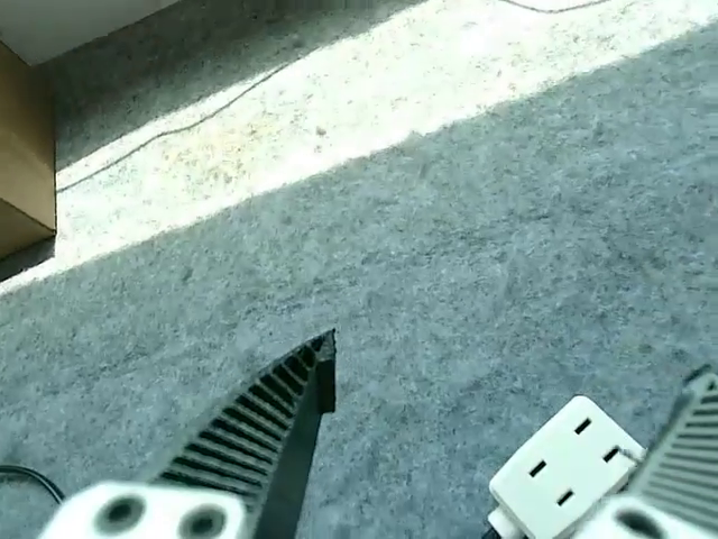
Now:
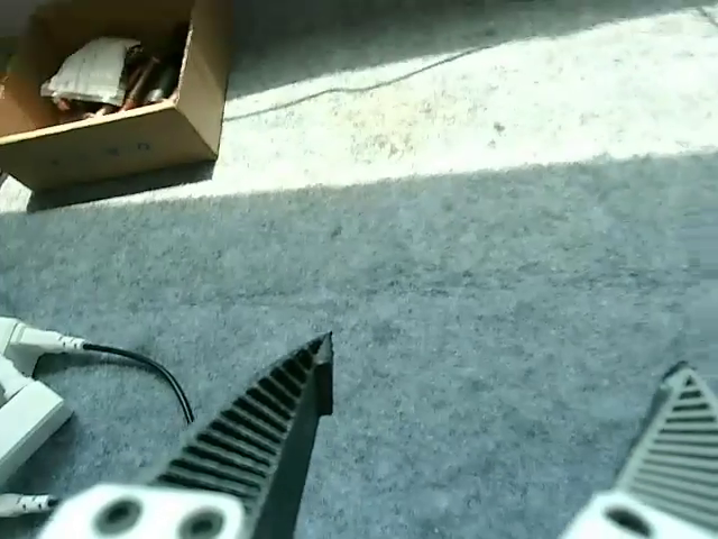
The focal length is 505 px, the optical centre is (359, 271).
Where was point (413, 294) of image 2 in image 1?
[271, 316]
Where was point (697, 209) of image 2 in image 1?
[507, 162]
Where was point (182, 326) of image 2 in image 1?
[48, 420]
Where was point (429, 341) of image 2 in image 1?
hidden
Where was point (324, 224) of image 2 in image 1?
[174, 270]
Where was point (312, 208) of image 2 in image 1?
[159, 257]
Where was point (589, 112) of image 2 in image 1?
[398, 97]
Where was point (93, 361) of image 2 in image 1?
out of view
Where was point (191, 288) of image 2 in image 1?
[51, 376]
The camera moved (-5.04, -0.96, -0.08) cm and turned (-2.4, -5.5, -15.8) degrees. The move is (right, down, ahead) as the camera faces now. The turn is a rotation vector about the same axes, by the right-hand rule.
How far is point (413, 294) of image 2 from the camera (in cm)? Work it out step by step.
Same point in image 1: (271, 316)
Lens distortion: small
With the camera's turn undone = (271, 316) rotated by (2.4, 5.5, 15.8) degrees = (314, 276)
Shift in x = 314 - 413 = -99 px
Pixels from centre = 314 - 359 = -45 px
Depth = (focal length × move right - pixels from centre × move ahead) / shift = (505 × (-5.04) - (-45) × (-0.08)) / (-99) = (-2545.2 - 3.6) / (-99) = -2548.8 / (-99) = 25.7 cm
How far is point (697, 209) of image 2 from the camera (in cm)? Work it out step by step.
Same point in image 1: (507, 162)
Lens distortion: small
With the camera's turn undone = (507, 162) rotated by (2.4, 5.5, 15.8) degrees = (591, 189)
Shift in x = 591 - 697 = -106 px
Pixels from centre = 591 - 359 = 232 px
Depth = (focal length × move right - pixels from centre × move ahead) / shift = (505 × (-5.04) - 232 × (-0.08)) / (-106) = (-2545.2 - (-18.56)) / (-106) = -2526.64 / (-106) = 23.8 cm
